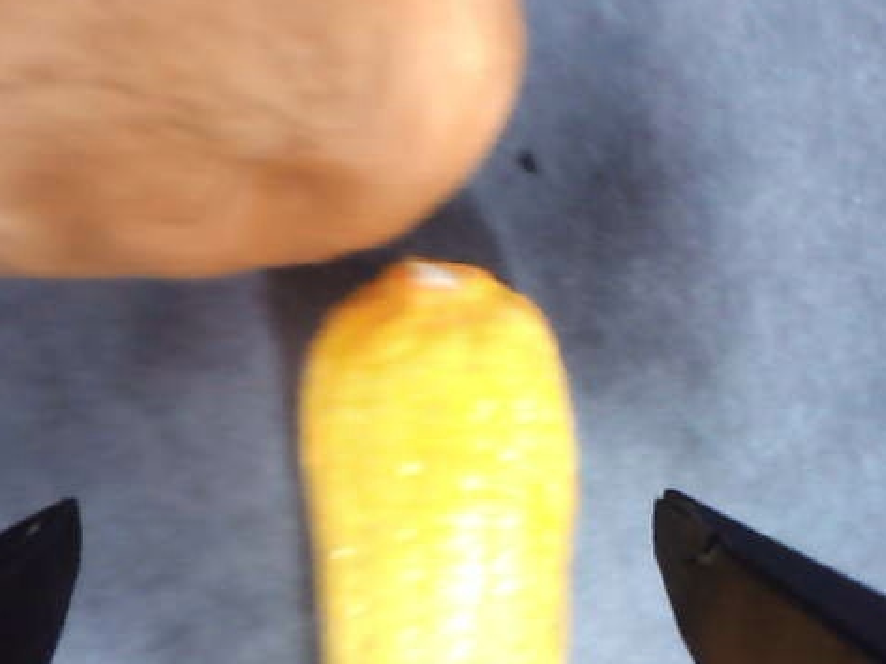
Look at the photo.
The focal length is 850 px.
Prompt: Quick question: if the gripper goes left, does it move away from the corn? Yes or no?
Response: yes

Prompt: From the corn @ [442, 539], in which camera directions and by how much does the potato @ [134, 77] lie? Left/right, up/down, forward/back please. Roughly is fine.
Response: left: 35 mm, up: 56 mm and back: 30 mm

